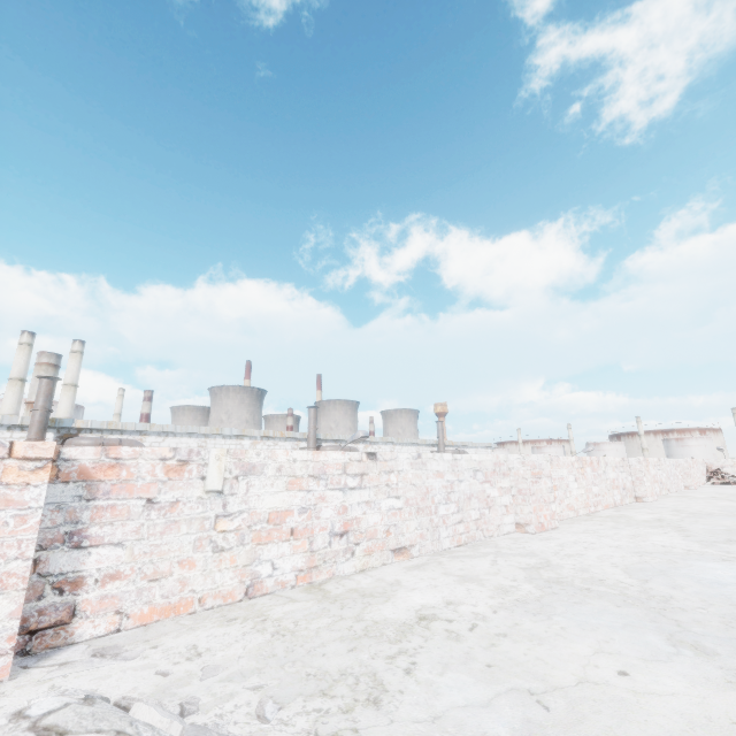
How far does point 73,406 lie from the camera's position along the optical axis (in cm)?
6544

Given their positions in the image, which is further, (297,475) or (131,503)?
(297,475)

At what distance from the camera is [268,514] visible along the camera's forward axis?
85.6 inches

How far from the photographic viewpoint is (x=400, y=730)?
3.21 feet

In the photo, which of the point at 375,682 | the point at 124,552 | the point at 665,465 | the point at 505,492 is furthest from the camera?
the point at 665,465

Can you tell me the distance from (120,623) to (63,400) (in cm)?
8178

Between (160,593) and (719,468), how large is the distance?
16.8 metres

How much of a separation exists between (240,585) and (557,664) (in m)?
1.53

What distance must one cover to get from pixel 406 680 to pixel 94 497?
1.50m

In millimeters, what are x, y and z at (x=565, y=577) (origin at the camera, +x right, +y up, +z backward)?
(1223, -1301, -2281)

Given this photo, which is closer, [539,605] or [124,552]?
[124,552]

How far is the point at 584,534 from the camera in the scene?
3721 millimetres

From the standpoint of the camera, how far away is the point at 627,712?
1031 mm

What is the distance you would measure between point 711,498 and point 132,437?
2152 centimetres

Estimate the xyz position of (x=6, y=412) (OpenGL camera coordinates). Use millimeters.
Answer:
(-58293, -7136, -59312)

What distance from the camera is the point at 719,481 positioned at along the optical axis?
466 inches

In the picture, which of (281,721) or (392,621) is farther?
(392,621)

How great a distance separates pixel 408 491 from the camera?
9.77 feet

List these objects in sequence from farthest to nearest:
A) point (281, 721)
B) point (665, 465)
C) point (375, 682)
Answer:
point (665, 465) → point (375, 682) → point (281, 721)

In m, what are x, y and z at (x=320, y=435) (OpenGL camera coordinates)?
(-3.29, -4.64, -25.36)

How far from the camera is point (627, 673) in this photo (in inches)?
48.2

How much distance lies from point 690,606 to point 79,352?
3362 inches

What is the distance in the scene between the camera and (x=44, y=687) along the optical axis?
121cm
